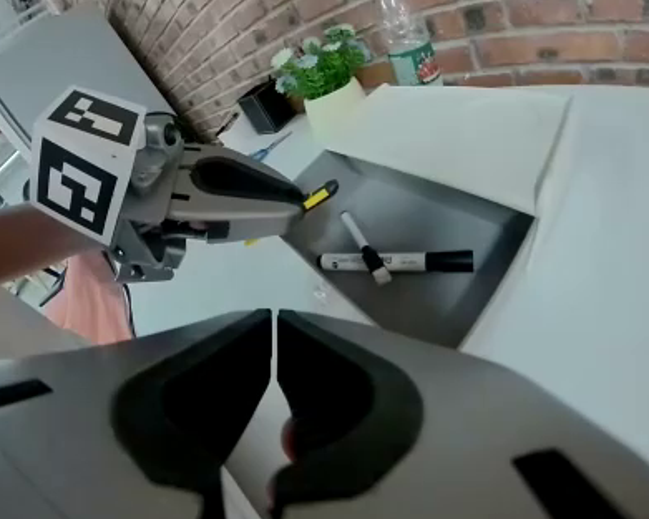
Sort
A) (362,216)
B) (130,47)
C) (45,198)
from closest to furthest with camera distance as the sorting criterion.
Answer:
(45,198)
(362,216)
(130,47)

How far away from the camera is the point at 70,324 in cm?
69.6

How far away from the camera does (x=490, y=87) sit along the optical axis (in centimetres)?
33.7

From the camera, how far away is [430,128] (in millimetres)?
219

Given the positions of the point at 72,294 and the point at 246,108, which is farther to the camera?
the point at 72,294

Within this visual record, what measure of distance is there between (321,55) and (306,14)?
0.451ft

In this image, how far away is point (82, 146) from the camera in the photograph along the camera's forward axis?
81 mm

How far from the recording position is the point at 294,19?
0.358m

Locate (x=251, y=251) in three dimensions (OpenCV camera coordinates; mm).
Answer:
(-101, -9, 342)

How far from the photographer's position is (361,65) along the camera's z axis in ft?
1.278

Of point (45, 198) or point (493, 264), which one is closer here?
point (45, 198)

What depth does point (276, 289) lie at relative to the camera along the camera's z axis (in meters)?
0.286

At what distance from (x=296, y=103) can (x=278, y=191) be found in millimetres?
511

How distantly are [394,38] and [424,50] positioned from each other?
4.3 cm

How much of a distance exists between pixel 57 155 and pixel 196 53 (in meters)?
0.781

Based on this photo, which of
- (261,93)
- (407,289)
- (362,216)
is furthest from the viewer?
(261,93)

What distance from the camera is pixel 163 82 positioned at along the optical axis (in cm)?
73.4

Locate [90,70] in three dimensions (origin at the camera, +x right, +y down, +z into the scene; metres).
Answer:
(-0.804, -0.609, 0.462)

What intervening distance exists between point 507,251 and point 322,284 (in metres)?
0.156

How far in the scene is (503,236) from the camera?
0.198 m

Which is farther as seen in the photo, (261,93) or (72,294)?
(72,294)

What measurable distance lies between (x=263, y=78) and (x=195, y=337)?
0.692 meters

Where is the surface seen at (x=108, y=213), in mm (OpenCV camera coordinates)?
(-122, -20, 110)
